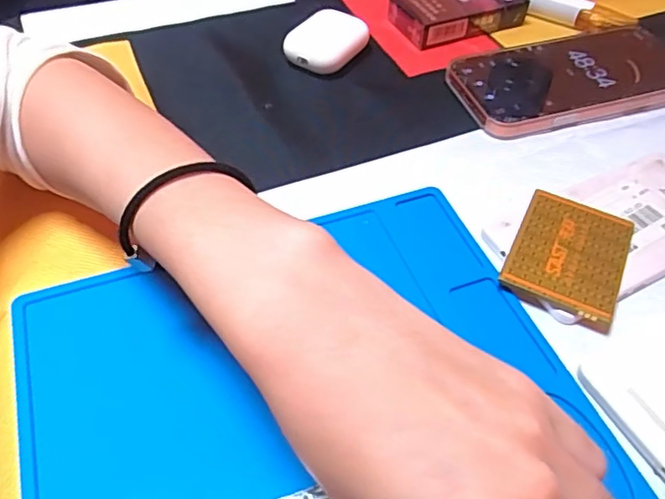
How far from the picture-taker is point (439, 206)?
0.325 metres

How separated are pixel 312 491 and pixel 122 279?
14.0cm

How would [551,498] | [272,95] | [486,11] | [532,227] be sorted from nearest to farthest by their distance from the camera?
[551,498]
[532,227]
[272,95]
[486,11]

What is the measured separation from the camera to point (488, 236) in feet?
1.019

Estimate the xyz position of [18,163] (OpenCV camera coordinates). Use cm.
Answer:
(-15.4, -4.2, 28.8)

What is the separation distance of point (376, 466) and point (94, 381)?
0.523ft

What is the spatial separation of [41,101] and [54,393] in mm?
131

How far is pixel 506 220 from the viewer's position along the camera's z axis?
312mm

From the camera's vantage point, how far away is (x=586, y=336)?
275 millimetres

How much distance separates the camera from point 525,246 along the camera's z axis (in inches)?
11.64

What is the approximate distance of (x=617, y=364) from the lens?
0.260 metres

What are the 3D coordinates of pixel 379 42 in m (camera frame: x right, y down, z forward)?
(0.037, -0.160, 0.446)

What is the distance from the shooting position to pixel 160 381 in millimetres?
260

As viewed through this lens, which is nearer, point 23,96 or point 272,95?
point 23,96

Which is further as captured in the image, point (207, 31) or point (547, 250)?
point (207, 31)

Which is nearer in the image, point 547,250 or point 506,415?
point 506,415

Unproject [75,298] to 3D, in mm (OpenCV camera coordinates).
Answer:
(-123, 23, 280)

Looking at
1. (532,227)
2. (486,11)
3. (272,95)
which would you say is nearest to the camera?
(532,227)

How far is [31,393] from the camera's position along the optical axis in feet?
0.822

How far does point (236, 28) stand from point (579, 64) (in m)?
0.258

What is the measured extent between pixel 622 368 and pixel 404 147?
0.583 ft

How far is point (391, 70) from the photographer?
1.370 feet

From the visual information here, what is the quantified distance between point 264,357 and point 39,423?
0.447 feet
